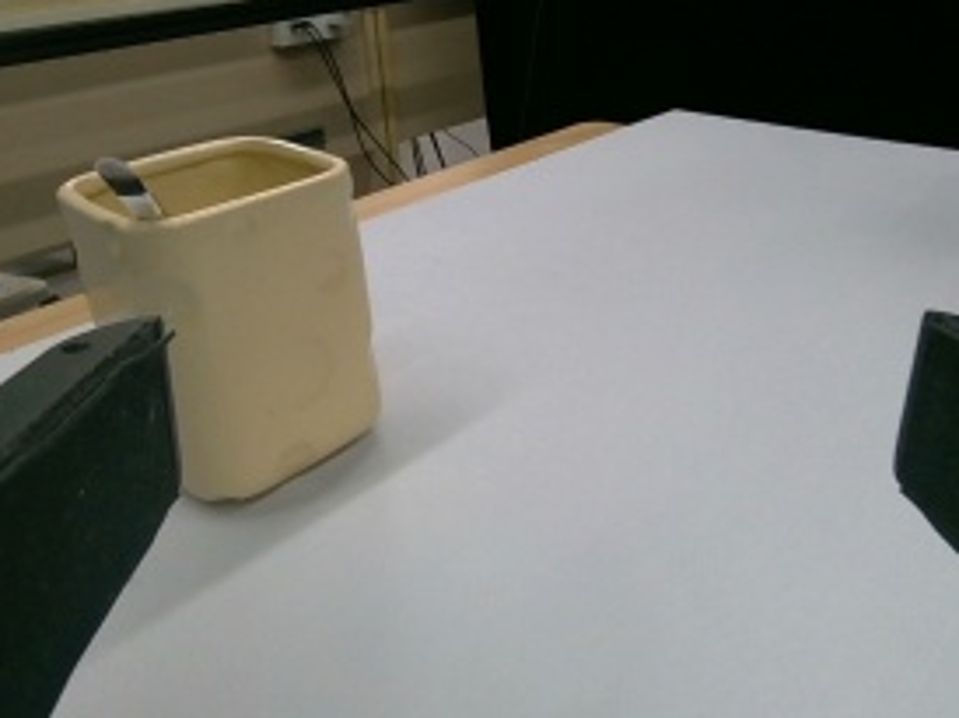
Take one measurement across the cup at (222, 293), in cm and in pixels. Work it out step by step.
Real size ≈ 13.5 cm
Edges: (198, 146), (257, 495)
Size in pixels = √((257 − 198)² + (495 − 146)²) = 354 px
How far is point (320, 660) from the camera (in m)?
0.212
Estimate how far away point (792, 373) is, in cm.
32.1
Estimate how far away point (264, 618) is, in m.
0.227
